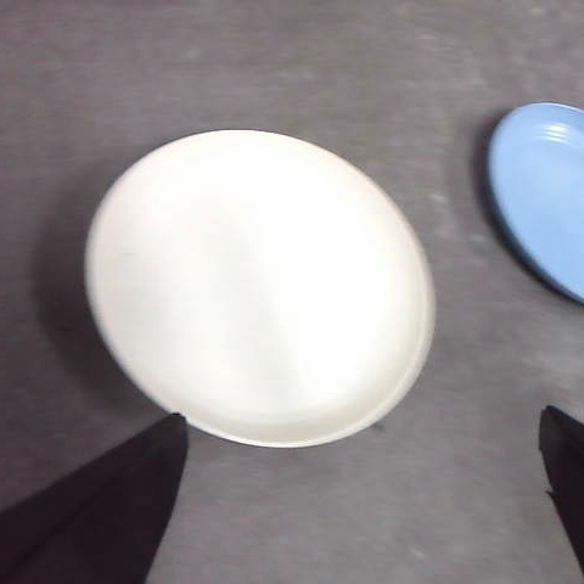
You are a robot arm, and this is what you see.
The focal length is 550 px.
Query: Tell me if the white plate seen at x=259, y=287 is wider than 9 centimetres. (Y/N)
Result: Y
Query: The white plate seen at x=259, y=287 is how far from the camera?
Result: It's 349 millimetres away.
